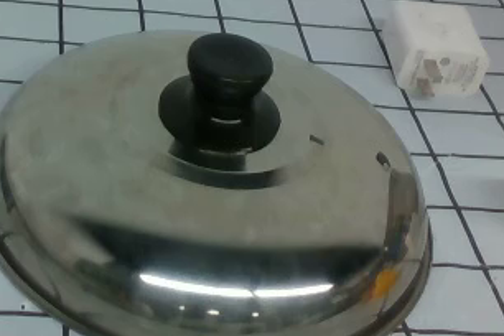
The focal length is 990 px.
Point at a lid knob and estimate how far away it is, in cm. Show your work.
Pixel: (214, 111)
Opposite edges: (209, 35), (225, 166)
Apparent span = √((225 − 209)² + (166 − 35)²) = 132 px
Actual span ≈ 6.2 cm
Depth = focal length × actual span ÷ apparent span = 990 × 6.2 ÷ 132 = 46.5 cm
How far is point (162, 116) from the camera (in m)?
0.46
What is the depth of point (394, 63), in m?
0.61
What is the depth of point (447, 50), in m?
0.58
